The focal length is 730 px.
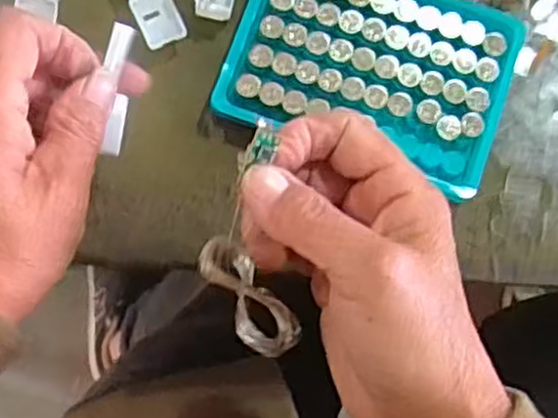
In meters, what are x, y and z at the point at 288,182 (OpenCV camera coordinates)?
(0.003, -0.010, 0.262)

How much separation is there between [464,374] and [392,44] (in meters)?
0.17

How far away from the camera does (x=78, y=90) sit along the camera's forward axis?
284 millimetres

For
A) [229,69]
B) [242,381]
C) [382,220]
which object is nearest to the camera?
[382,220]

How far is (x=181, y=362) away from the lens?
45.4cm

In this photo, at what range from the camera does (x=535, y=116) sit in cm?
35.5

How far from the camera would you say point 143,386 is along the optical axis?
0.44 m

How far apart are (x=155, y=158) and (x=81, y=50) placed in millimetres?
74

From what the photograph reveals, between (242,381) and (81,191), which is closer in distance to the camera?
(81,191)

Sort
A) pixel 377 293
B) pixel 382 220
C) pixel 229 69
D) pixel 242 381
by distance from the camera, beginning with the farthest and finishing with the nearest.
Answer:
1. pixel 242 381
2. pixel 229 69
3. pixel 382 220
4. pixel 377 293

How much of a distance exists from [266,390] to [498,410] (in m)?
0.20

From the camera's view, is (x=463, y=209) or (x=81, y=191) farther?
(x=463, y=209)

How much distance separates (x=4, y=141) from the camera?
0.25 m

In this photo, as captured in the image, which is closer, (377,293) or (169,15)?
(377,293)

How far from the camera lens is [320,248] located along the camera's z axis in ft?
0.82

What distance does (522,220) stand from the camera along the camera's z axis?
0.35 meters

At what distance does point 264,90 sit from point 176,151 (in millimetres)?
52

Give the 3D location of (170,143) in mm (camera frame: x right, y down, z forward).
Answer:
(-52, -32, 350)

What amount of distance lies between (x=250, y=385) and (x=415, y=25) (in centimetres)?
22.7

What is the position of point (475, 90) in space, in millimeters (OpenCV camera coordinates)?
(92, -56, 345)

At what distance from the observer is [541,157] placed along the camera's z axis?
1.158 ft

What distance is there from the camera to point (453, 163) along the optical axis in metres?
0.34
